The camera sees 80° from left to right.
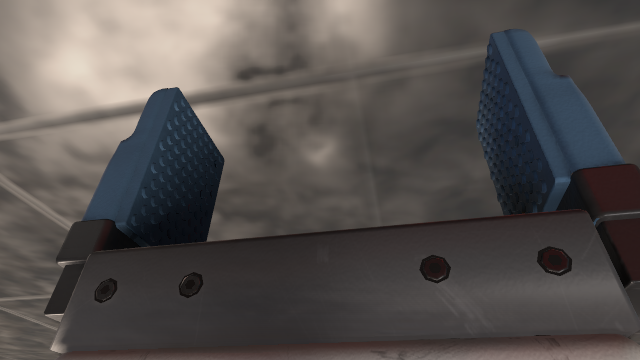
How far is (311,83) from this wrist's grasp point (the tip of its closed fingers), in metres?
0.11

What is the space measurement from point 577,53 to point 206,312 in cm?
23.5

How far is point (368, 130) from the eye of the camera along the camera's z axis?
26.0 cm

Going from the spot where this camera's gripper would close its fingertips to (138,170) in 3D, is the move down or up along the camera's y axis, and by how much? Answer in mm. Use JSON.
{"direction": "down", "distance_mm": 22}

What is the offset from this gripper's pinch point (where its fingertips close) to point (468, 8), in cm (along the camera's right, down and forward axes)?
(7.0, -6.1, 6.1)

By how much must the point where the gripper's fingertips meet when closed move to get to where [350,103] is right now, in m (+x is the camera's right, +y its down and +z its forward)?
(0.015, -0.024, 0.112)

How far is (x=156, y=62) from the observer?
0.22 m

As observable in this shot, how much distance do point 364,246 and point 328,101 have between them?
7.25 inches

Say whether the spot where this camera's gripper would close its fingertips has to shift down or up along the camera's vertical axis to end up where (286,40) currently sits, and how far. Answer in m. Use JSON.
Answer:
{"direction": "up", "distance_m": 0.051}

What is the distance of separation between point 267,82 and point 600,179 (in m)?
0.19

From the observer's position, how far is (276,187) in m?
0.32

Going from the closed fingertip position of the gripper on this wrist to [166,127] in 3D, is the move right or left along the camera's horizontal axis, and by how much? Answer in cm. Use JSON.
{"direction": "left", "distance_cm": 5.1}

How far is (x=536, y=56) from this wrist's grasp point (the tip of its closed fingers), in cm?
6.0

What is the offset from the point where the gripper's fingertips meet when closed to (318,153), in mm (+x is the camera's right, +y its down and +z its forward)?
(-6, 5, 152)

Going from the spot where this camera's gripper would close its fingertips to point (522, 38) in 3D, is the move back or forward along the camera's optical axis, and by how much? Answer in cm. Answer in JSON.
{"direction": "back", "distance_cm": 2.9}

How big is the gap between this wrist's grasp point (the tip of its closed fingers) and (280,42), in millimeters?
97

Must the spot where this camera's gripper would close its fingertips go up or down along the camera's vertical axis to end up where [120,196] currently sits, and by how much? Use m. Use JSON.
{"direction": "down", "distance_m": 0.029}

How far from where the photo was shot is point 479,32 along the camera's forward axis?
20.0cm

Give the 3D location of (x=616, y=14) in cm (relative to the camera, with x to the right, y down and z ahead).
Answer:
(14.9, -8.3, 19.0)

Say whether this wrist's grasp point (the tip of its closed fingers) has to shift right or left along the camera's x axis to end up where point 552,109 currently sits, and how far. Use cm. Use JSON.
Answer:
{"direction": "right", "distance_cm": 4.6}
